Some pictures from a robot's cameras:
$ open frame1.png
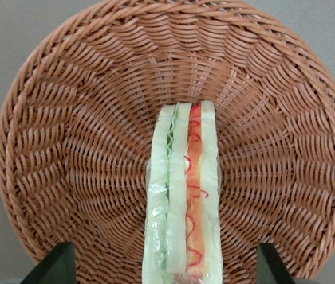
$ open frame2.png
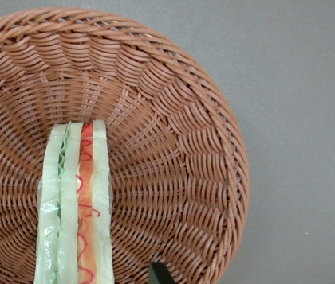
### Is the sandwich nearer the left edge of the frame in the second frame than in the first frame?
yes

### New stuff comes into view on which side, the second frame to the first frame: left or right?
left

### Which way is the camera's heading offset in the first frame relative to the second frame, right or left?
left

